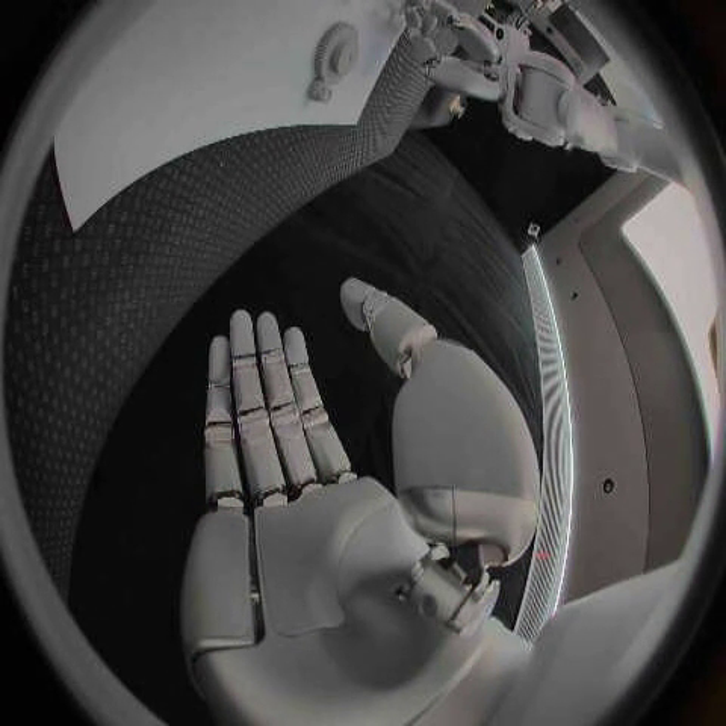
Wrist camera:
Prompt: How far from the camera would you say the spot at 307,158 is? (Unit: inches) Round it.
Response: Maybe 9 inches.

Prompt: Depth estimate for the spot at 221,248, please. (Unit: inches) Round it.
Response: It's roughly 8 inches from the lens.

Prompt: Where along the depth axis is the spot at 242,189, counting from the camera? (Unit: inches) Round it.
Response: About 7 inches.

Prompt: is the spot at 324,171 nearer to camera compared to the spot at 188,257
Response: no

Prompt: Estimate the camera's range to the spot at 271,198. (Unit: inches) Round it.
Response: Its depth is about 9 inches.

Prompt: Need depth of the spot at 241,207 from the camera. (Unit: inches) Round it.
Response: Close to 7 inches.

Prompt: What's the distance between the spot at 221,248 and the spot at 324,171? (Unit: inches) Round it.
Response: roughly 9 inches

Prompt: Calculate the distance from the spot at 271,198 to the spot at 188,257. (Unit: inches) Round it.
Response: Roughly 5 inches in a straight line.

